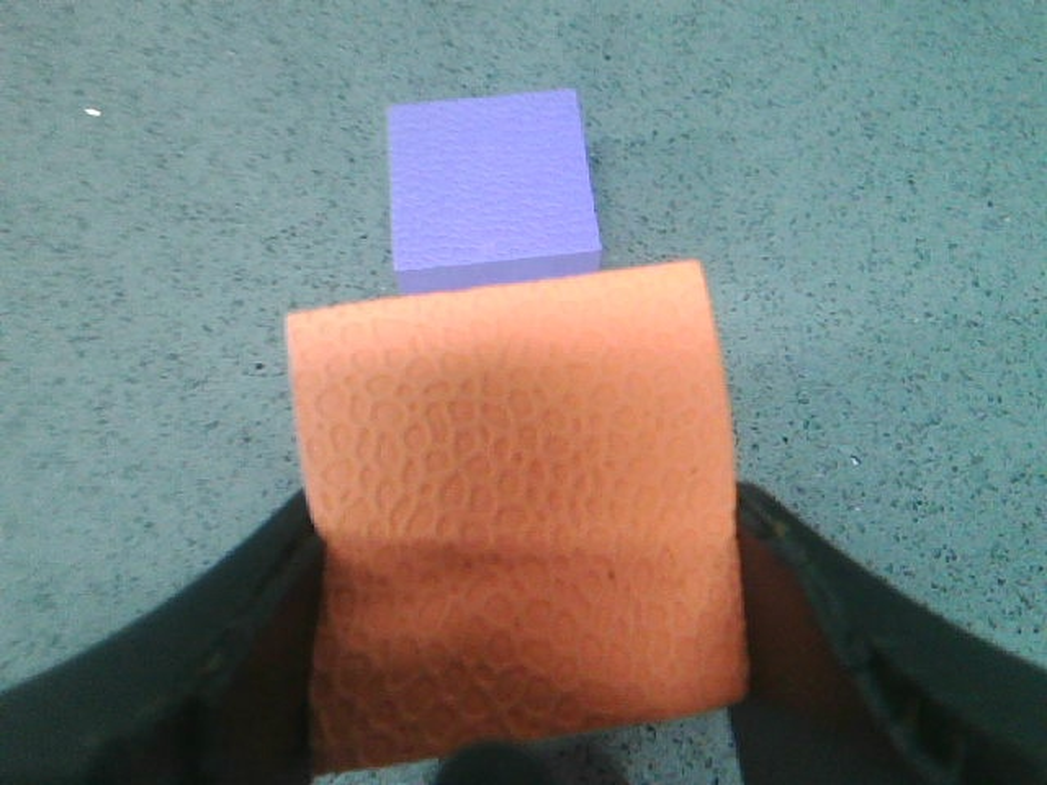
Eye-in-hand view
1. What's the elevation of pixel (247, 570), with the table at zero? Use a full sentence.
Pixel (247, 570) is 16.6 centimeters above the table.
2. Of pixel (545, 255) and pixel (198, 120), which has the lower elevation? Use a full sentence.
Of pixel (545, 255) and pixel (198, 120), pixel (198, 120) is lower.
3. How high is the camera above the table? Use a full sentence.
The lens's height over the table is 25.7 centimeters.
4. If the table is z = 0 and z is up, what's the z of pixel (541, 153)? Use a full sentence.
Pixel (541, 153) is 6.0 centimeters above the table.
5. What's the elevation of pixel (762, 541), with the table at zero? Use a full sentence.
Relative to the table, the height of pixel (762, 541) is 15.9 centimeters.
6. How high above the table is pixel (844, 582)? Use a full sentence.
Pixel (844, 582) is 16.9 centimeters above the table.
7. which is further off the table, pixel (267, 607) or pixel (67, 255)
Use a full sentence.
Of pixel (267, 607) and pixel (67, 255), pixel (267, 607) is higher.
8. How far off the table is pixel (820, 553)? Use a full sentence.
Pixel (820, 553) is 16.4 centimeters above the table.
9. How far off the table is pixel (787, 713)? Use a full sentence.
Pixel (787, 713) is 15.5 centimeters above the table.
